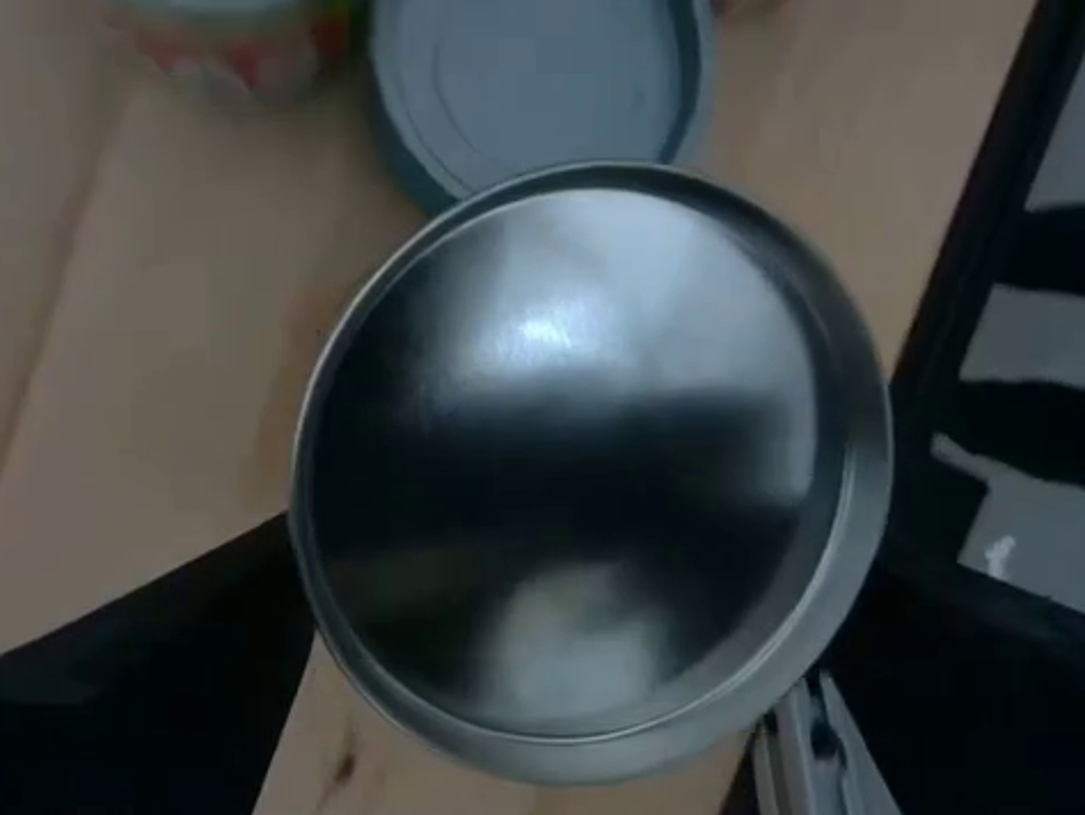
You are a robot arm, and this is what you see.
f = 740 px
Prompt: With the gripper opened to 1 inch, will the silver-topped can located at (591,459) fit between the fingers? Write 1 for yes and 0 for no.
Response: 0

